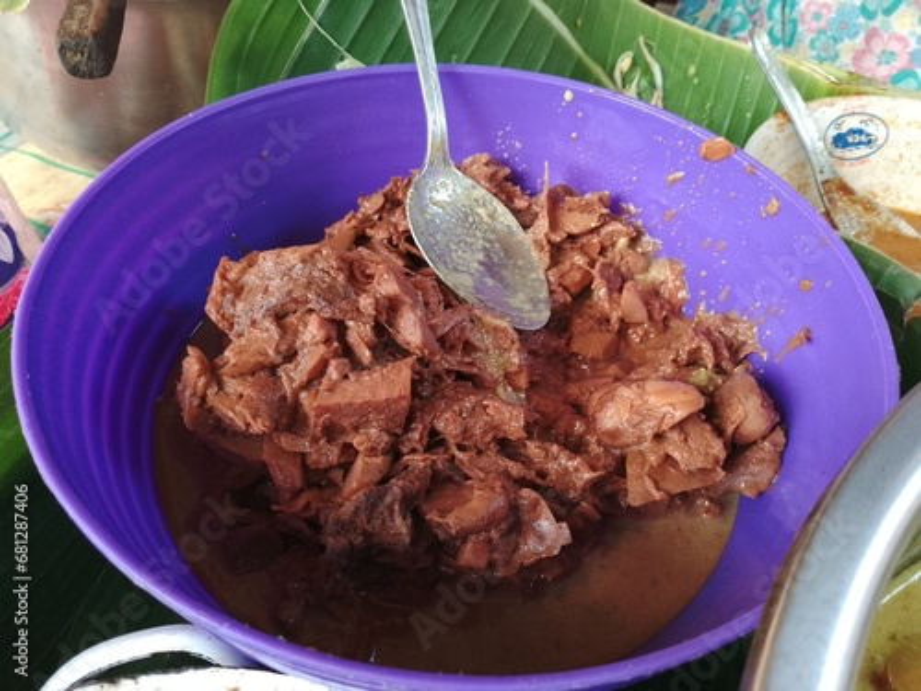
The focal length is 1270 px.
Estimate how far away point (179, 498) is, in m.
0.437
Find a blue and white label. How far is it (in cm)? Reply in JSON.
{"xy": [855, 135], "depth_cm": 55.9}
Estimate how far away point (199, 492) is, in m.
0.440
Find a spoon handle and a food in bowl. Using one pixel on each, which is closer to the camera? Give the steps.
Spoon handle: pixel (794, 107), depth ≈ 54.5 cm
Food in bowl: pixel (466, 443), depth ≈ 44.3 cm
Comparison: 44.3 < 54.5
Closer: food in bowl
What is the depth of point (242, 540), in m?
0.429
